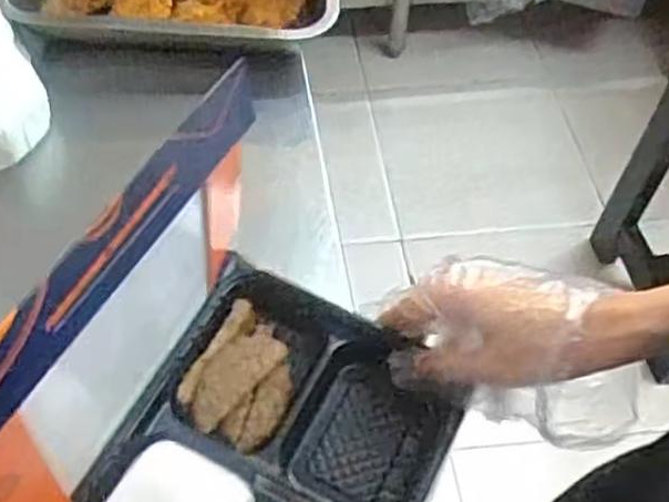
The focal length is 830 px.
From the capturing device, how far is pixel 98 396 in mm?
469

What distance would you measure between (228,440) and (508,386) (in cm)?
16.0

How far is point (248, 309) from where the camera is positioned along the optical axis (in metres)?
0.518

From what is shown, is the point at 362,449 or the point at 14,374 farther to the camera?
the point at 362,449

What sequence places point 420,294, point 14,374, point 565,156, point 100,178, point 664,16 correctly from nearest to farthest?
point 14,374 < point 420,294 < point 100,178 < point 664,16 < point 565,156

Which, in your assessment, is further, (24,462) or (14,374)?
(24,462)

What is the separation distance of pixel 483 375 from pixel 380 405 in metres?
0.077

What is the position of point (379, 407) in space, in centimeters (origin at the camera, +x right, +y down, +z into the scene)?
(2.6, 9.3, 51.0)

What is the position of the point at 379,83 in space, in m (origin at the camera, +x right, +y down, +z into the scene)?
(0.095, -0.357, 1.753)

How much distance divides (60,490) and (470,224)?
1526 mm

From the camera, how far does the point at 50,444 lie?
44.3 cm

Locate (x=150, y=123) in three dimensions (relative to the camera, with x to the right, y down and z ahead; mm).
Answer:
(-145, -100, 634)

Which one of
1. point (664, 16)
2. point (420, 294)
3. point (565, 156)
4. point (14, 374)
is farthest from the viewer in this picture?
point (565, 156)

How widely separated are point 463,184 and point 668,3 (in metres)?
0.539

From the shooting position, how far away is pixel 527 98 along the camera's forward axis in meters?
1.779

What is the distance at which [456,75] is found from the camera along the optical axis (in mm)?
1765

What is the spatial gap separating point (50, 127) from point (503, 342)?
372mm

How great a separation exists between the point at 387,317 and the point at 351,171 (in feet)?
4.325

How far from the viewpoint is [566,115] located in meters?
1.781

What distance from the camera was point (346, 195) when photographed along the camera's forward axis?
182.7cm

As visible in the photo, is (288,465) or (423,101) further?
(423,101)

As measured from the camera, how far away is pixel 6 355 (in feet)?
1.013

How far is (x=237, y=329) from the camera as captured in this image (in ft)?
1.684
